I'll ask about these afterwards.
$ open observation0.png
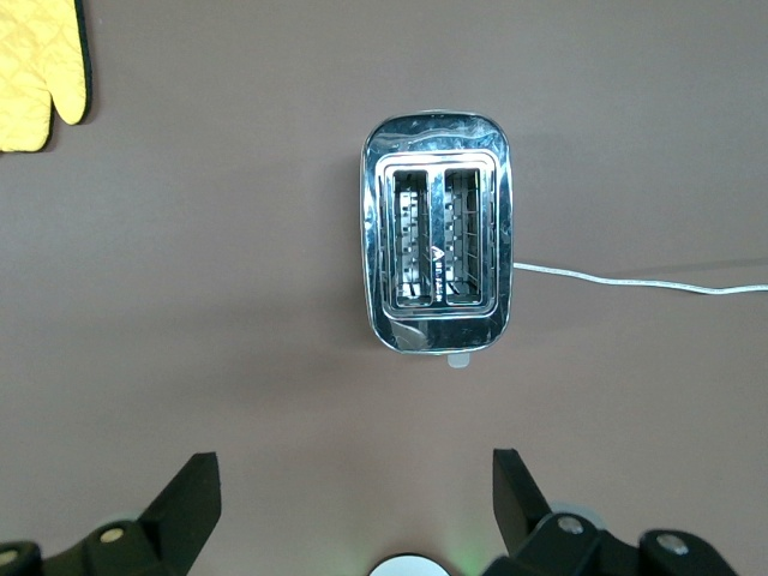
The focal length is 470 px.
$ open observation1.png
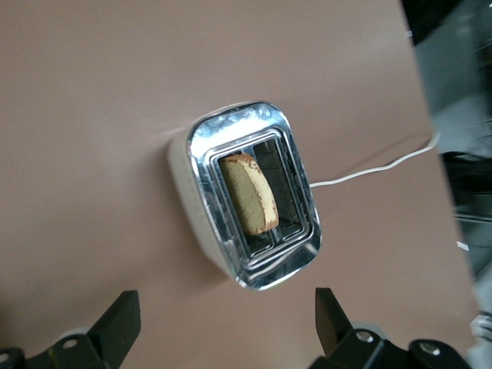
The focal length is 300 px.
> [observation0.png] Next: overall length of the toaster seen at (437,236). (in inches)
9.7
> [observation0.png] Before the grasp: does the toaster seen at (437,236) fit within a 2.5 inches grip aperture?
no
